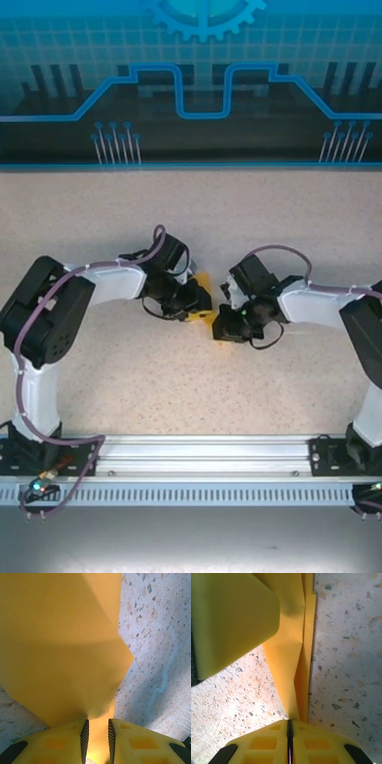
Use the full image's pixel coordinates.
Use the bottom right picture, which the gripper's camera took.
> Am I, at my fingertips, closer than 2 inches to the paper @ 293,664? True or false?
True
